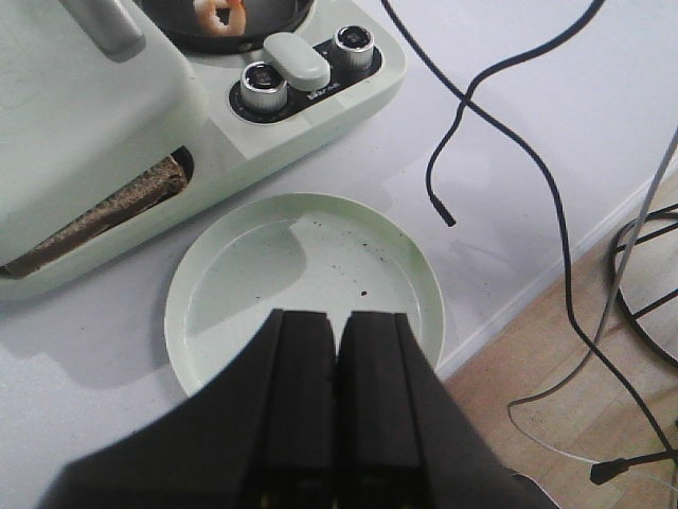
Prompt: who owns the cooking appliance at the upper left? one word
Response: Unknown

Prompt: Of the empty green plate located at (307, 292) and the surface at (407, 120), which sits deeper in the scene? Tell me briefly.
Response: Probably the surface at (407, 120).

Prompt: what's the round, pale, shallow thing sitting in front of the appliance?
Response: It's a plate.

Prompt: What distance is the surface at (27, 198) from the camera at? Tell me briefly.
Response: Estimated at 265 millimeters.

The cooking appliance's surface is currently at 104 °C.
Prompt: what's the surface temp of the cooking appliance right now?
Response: 104 °C

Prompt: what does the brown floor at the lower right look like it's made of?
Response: Looks like wood

